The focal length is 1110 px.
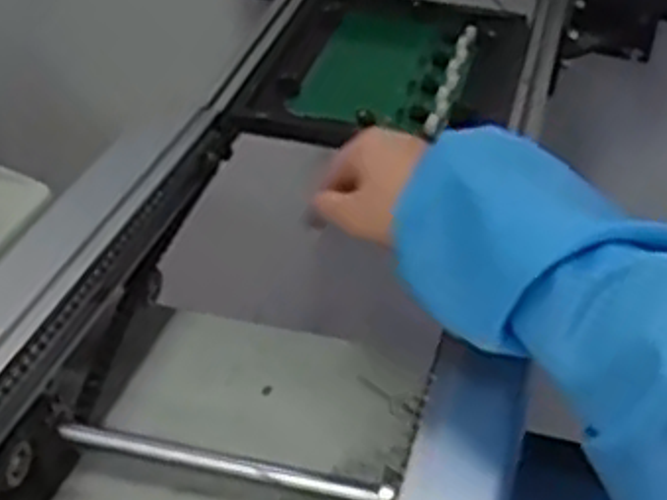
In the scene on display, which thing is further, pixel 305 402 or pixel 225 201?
pixel 225 201

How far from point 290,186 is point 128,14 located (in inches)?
12.26

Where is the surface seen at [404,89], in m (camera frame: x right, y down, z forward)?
(0.055, -0.125, 0.865)

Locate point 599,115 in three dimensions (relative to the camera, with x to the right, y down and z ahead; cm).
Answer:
(34.5, -17.5, 142.9)

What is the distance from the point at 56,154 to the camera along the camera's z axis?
59.01 inches

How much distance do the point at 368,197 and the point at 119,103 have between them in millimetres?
908

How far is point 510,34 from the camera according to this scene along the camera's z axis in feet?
3.08

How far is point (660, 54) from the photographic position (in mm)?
1273

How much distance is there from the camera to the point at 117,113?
143.9 cm

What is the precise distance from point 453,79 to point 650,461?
0.47m

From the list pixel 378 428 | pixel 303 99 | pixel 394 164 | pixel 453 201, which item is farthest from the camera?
pixel 303 99

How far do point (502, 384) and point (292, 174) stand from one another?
29.61 inches

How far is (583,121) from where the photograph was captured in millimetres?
1420

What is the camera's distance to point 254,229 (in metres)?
1.35

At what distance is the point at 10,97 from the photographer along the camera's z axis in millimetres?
1519

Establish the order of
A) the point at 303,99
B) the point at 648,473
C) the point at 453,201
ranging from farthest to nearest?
the point at 303,99
the point at 453,201
the point at 648,473

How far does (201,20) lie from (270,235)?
261mm

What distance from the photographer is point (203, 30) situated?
1.31m

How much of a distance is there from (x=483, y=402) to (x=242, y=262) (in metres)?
0.88

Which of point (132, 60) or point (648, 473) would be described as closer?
point (648, 473)

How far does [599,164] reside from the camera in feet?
5.08

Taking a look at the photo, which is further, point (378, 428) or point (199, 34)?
point (199, 34)

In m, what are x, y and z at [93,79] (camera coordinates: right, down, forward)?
(-0.307, -0.218, 1.455)
